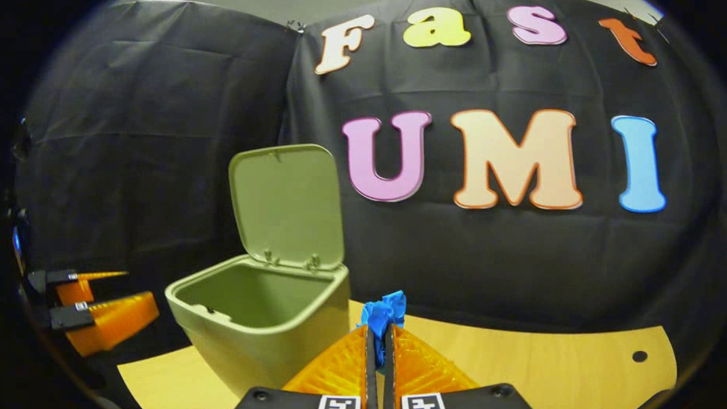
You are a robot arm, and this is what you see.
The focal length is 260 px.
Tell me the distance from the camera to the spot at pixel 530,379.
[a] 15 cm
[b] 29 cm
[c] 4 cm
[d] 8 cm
[b] 29 cm
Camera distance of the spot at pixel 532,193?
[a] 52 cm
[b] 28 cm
[a] 52 cm
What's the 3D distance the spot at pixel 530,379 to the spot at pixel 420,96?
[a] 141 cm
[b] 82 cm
[b] 82 cm
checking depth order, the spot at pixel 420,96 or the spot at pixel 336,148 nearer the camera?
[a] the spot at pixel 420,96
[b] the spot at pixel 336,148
[a] the spot at pixel 420,96
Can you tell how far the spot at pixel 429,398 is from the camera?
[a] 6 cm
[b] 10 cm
[a] 6 cm
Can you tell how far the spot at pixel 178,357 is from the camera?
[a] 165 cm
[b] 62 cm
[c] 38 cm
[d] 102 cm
[c] 38 cm
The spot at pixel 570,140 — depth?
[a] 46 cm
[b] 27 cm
[a] 46 cm
